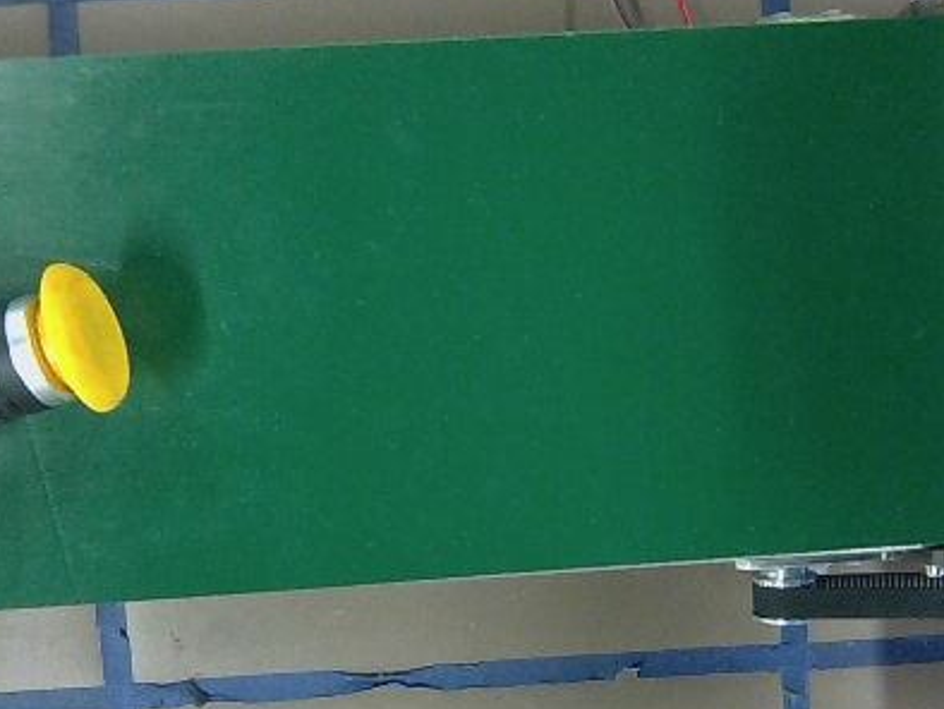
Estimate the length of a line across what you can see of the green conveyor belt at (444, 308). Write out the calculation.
Real size: about 14.3 cm
Edge pixels: (431, 44), (459, 575)
Apparent size = sqrt((459 - 431)^2 + (575 - 44)^2) = 532 px
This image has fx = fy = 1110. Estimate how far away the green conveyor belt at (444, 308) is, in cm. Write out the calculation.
Distance from the camera = focal length * real size / apparent size = 1110 * 14.3 / 532 = 29.8 cm
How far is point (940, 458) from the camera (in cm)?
31.2
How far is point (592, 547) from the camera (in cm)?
30.9
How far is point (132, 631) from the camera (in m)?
0.377
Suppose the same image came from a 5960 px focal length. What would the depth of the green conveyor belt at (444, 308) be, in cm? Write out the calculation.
Distance from the camera = focal length * real size / apparent size = 5960 * 14.3 / 532 = 160.2 cm
